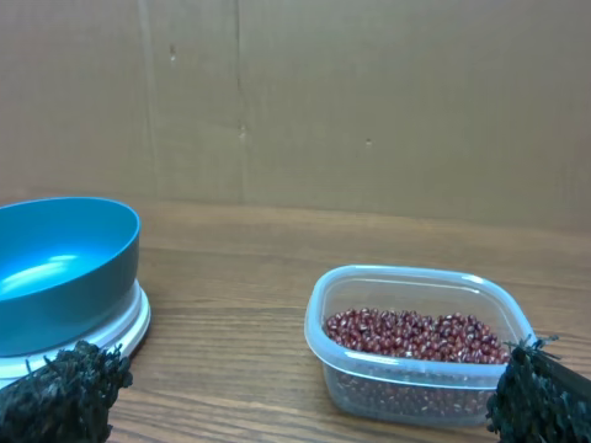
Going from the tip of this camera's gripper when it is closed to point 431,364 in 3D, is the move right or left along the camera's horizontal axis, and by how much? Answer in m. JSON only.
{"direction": "right", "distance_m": 0.080}

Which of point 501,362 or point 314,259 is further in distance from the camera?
point 314,259

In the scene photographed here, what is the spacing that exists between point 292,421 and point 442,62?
1.555 feet

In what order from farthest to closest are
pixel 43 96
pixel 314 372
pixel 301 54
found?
pixel 43 96
pixel 301 54
pixel 314 372

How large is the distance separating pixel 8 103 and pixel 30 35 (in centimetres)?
12.1

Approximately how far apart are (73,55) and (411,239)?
1.844 ft

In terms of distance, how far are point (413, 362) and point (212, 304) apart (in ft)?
0.76

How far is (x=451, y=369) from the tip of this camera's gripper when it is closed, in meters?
0.18

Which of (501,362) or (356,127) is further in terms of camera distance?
(356,127)

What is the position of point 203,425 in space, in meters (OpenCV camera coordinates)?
(-0.065, 0.146, 0.288)

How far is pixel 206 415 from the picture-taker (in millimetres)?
296

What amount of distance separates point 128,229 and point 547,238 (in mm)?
542

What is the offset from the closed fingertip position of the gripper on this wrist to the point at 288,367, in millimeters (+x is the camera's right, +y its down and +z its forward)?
(-9, 88, 242)

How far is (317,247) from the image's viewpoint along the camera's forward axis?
524mm

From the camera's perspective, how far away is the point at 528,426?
8.4 centimetres

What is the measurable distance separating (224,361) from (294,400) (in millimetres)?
73

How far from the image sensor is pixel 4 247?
378 millimetres

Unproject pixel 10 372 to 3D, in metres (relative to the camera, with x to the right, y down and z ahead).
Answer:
(-0.202, 0.107, 0.291)

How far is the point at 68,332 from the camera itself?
0.29 metres

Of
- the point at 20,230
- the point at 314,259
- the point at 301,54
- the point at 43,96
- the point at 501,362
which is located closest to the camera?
the point at 501,362

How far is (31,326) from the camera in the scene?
0.27 meters

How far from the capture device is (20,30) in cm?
59.7

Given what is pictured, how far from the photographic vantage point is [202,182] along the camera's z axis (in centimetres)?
65.2

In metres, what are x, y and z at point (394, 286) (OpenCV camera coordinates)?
(0.086, 0.056, 0.341)

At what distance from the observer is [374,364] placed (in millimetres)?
246

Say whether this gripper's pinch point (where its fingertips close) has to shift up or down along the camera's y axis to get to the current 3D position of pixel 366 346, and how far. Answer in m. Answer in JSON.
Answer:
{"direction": "down", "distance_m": 0.059}

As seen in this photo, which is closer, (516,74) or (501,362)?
(501,362)
